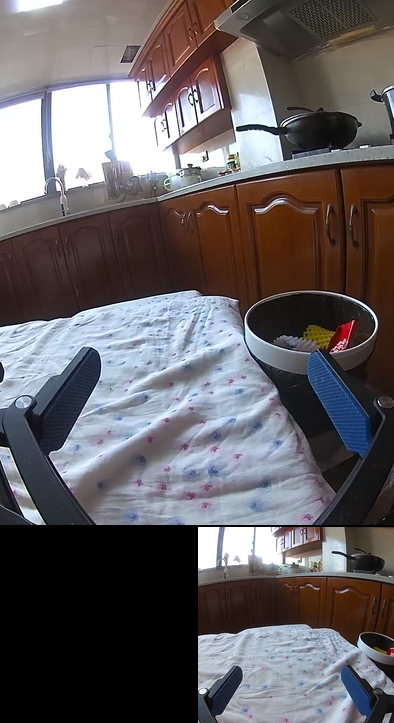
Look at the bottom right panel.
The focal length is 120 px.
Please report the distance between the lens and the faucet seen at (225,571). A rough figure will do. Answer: The distance between the lens and the faucet seen at (225,571) is 1.48m.
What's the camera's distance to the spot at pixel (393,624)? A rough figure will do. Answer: The depth of the spot at pixel (393,624) is 0.55m.
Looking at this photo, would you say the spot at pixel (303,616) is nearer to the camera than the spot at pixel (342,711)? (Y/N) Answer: N
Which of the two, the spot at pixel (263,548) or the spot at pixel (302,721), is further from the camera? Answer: For the spot at pixel (263,548) versus the spot at pixel (302,721), the deeper object is the spot at pixel (263,548).
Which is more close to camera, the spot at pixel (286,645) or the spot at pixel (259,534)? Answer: From the camera's viewpoint, the closer of the spot at pixel (286,645) and the spot at pixel (259,534) is the spot at pixel (286,645).
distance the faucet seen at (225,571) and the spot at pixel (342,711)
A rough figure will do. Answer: The 3D distance between the faucet seen at (225,571) and the spot at pixel (342,711) comes to 1.99m.
